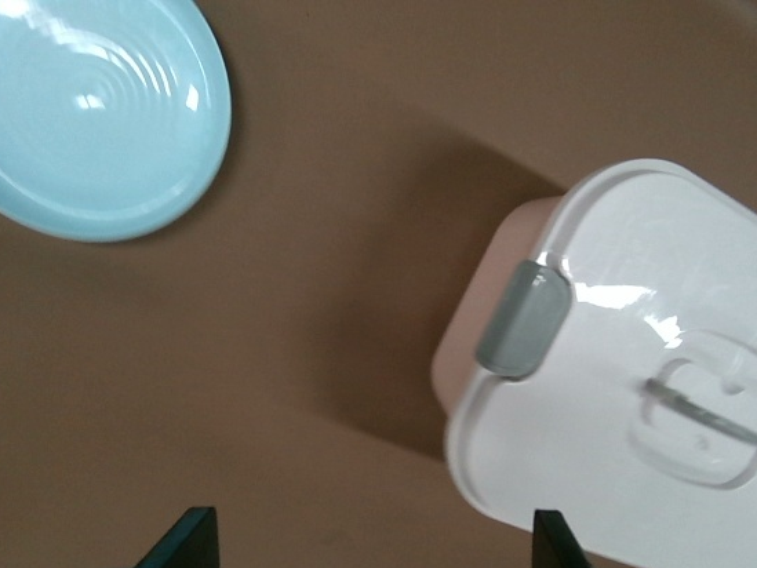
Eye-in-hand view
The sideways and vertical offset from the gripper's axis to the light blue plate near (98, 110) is 7.7 in left and 7.7 in up.
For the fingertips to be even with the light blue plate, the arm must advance 8.1 in.
